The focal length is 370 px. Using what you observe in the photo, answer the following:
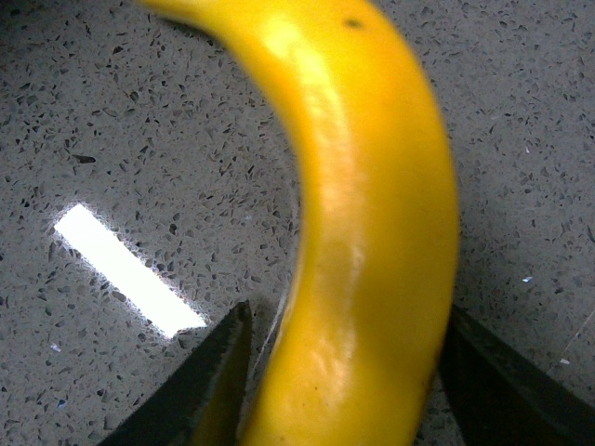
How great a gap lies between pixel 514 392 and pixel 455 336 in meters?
0.02

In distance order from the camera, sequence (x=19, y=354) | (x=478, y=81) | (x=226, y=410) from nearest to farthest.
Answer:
1. (x=226, y=410)
2. (x=19, y=354)
3. (x=478, y=81)

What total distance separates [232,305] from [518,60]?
134 millimetres

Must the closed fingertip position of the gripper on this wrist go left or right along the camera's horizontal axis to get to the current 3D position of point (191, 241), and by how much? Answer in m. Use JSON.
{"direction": "left", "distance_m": 0.041}

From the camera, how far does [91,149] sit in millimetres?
115

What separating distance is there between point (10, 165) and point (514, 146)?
166 millimetres

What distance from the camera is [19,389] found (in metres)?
0.10

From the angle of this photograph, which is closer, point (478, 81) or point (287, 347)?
point (287, 347)

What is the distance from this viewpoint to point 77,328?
0.11 metres

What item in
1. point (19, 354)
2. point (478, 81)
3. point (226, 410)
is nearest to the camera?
point (226, 410)

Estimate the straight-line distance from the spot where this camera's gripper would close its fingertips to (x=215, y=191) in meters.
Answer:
0.05

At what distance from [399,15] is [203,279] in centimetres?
11.6

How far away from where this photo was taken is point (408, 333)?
80mm

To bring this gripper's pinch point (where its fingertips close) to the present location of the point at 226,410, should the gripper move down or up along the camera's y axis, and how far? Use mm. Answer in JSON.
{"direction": "down", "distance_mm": 19}

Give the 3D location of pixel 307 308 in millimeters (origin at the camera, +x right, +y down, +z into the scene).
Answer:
(2, 18, 83)

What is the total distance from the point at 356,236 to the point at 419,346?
0.090ft

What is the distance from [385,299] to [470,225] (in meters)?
0.06

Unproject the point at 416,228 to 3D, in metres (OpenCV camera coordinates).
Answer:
(0.026, 0.000, 0.083)

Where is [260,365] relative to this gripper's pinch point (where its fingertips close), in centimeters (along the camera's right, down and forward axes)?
(-1.9, 1.9, 1.0)

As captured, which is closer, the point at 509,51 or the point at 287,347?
the point at 287,347

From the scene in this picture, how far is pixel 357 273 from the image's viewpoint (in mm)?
80

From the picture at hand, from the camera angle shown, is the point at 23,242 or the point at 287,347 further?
the point at 23,242

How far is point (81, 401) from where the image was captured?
10.5 cm

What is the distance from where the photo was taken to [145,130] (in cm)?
11.7

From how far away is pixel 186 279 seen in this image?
112 millimetres

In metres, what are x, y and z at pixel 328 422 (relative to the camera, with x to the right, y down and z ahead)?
(0.006, 0.040, 0.076)

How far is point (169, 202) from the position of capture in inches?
4.54
